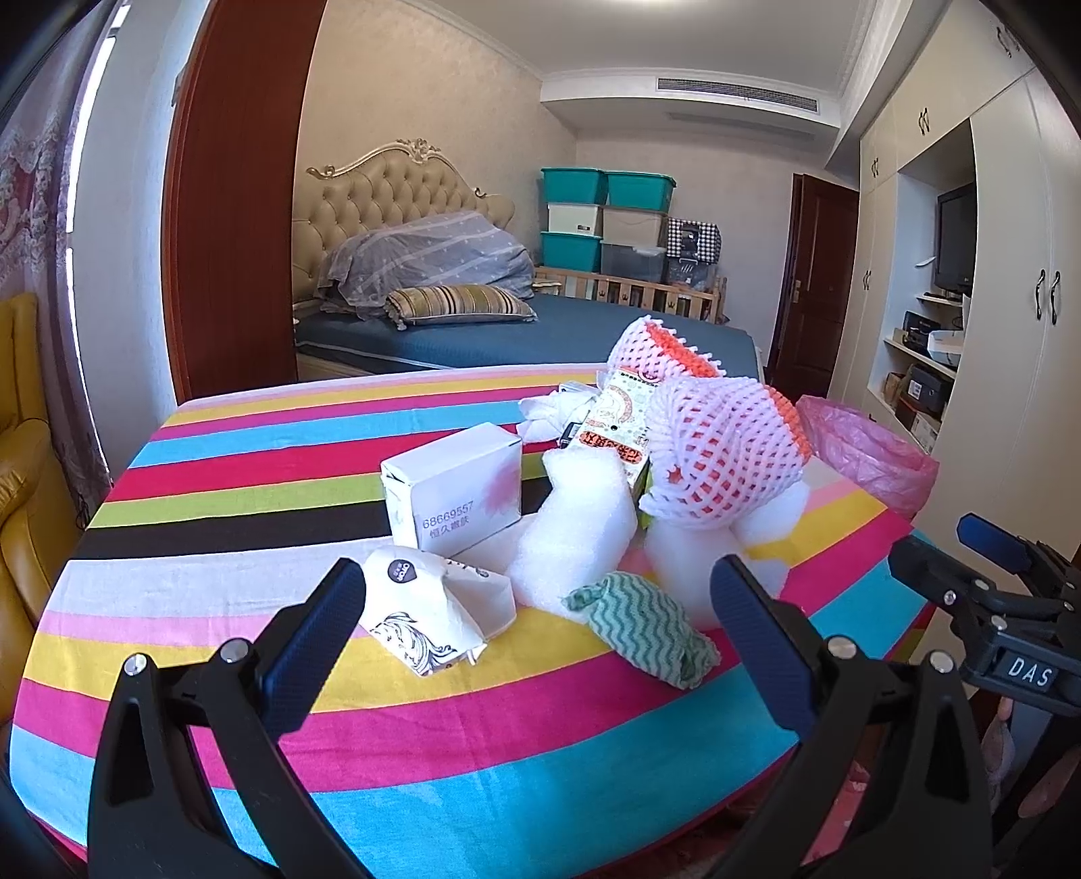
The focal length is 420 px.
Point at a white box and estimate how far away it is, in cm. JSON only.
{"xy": [459, 493], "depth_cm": 24.9}
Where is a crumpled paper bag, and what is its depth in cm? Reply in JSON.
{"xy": [432, 619], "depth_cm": 16.8}
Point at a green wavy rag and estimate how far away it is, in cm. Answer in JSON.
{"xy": [642, 625], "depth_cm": 18.7}
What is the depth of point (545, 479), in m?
0.360
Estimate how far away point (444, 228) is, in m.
1.926
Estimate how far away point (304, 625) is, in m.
0.072
